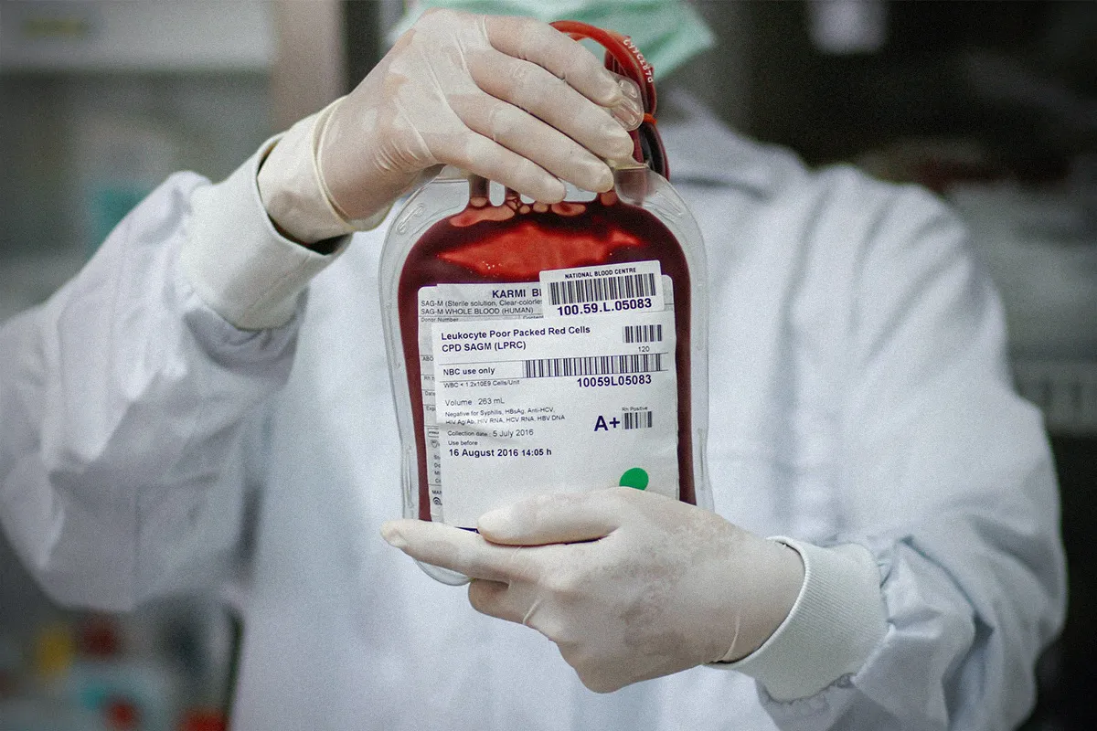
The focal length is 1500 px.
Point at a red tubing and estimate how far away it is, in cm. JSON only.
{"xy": [637, 73], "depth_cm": 59.1}
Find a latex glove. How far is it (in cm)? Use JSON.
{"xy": [619, 580], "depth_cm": 60.4}
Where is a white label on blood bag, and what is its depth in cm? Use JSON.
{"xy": [542, 397], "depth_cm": 57.2}
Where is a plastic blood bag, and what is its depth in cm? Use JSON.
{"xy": [548, 336], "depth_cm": 57.2}
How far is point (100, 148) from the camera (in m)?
0.877
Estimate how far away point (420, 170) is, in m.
0.627
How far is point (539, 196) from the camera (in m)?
0.580
